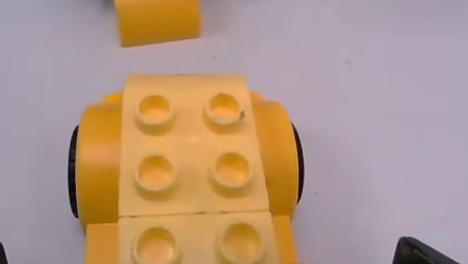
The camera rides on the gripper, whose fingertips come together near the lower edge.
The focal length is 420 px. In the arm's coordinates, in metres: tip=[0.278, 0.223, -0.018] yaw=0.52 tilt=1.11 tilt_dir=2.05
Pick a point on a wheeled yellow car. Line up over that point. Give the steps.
Wheeled yellow car: at (192, 191)
Spot straight below the gripper: (201, 263)
Error right in the image ~ -0.003 m
Error up in the image ~ 0.010 m
Image right, in the arm's axes = (cos(yaw), sin(yaw)) = (cos(0.52), sin(0.52)) = (0.868, 0.497)
Image up, in the arm's axes = (-sin(yaw), cos(yaw)) = (-0.497, 0.868)
Move = error right * image right + error up * image up = -0.003 * (0.868, 0.497) + 0.010 * (-0.497, 0.868) = (-0.008, 0.007) m
Goal = tip + move = (0.278, 0.223) + (-0.008, 0.007) = (0.270, 0.230) m
Length of the move = sqrt((-0.008)**2 + 0.007**2) = 0.011 m
Lined up to begin with (within 0.02 m)? 0.011 < 0.02, so yes
